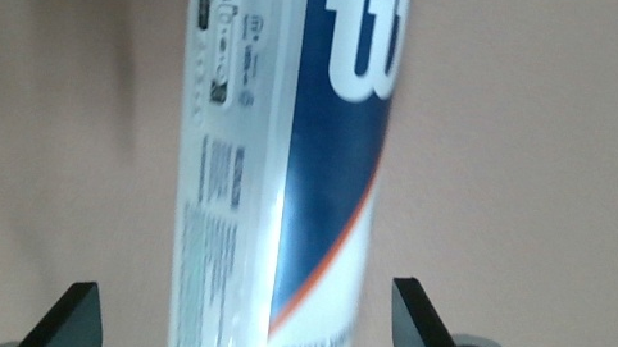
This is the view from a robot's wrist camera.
Query: If I'm the end effector, what's the offset to the can from my fingertips? Report lengths in millimetres.
Result: right 10 millimeters / up 38 millimeters / back 7 millimeters
